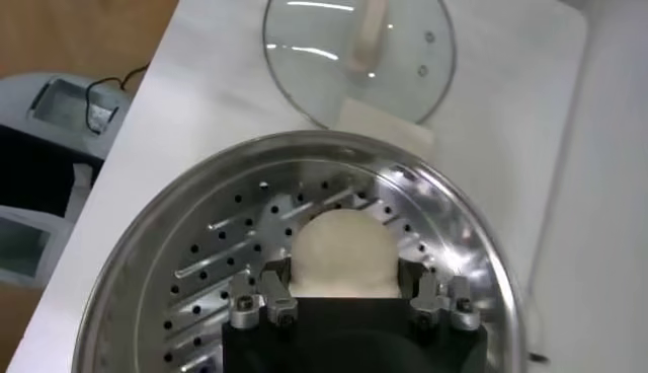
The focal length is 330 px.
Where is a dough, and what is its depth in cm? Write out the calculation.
Position in the image: (345, 250)
Opposite edges: (292, 252), (397, 254)
Span in pixels = √((397 - 292)² + (254 - 252)²) = 105 px
True span ≈ 7.3 cm
Depth = focal length × true span / span in pixels = 330 × 7.3 / 105 = 22.9 cm
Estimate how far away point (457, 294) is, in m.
0.162
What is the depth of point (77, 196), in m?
0.843
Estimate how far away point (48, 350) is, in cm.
38.4
